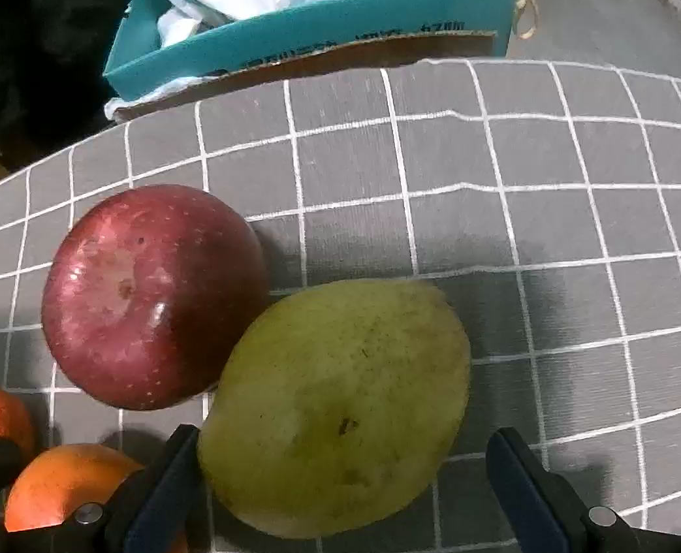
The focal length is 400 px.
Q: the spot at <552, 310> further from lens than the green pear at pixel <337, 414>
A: yep
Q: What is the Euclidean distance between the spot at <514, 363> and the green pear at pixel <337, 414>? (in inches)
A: about 3.2 in
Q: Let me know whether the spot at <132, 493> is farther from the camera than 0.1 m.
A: nope
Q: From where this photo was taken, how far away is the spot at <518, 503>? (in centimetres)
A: about 8.0 cm
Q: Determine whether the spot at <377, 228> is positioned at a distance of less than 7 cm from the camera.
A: nope
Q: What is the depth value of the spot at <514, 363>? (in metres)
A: about 0.128 m
